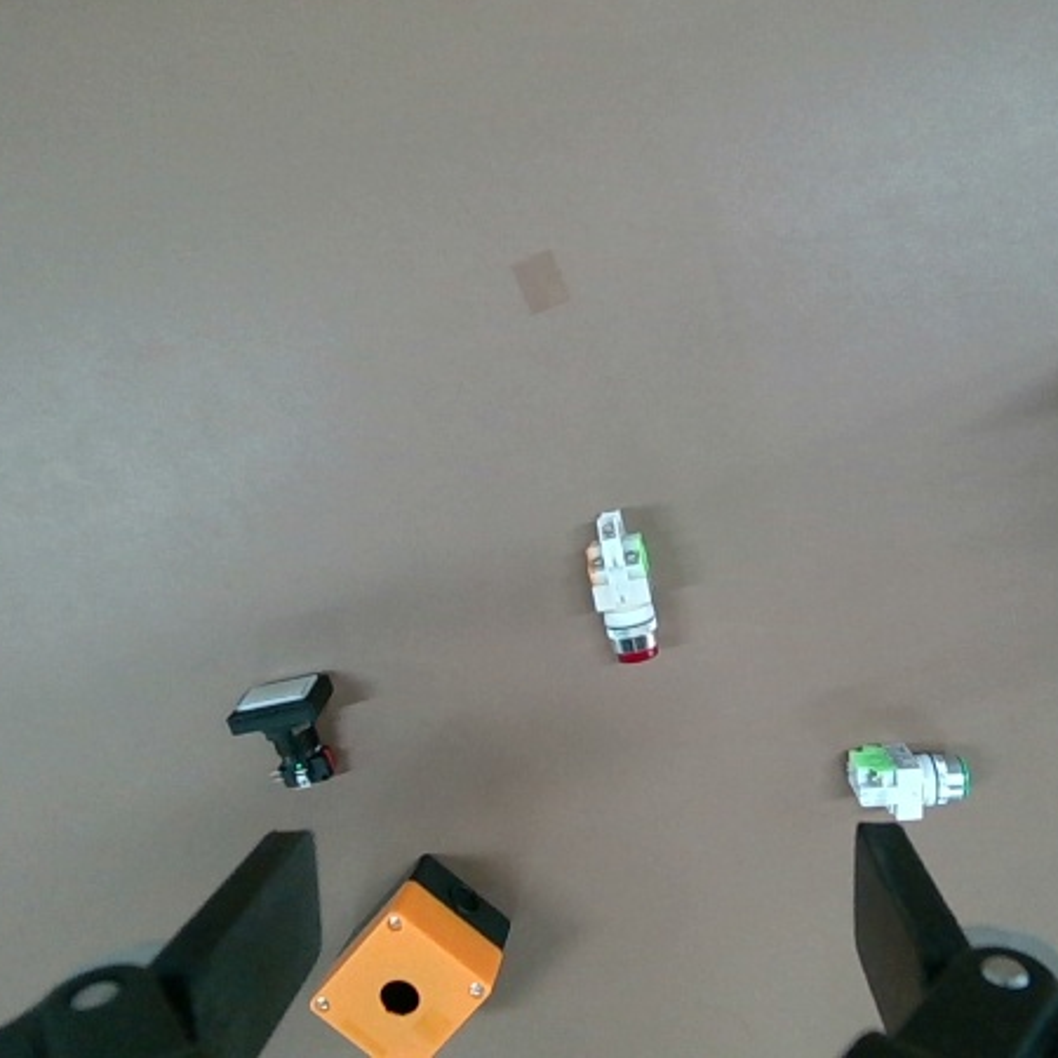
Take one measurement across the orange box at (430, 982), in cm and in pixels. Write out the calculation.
True size ≈ 7.6 cm
Opposite edges: (364, 927), (471, 1016)
Size in the image = √((471 - 364)² + (1016 - 927)²) = 139 px
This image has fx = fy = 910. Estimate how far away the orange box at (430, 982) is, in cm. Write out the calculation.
Depth = focal length · true size / size in the image = 910 · 7.6 / 139 = 49.8 cm
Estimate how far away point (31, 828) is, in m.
0.555
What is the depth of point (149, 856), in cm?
55.6
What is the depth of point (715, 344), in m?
0.505
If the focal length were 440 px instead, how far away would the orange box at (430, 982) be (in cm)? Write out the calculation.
Depth = focal length · true size / size in the image = 440 · 7.6 / 139 = 24.1 cm
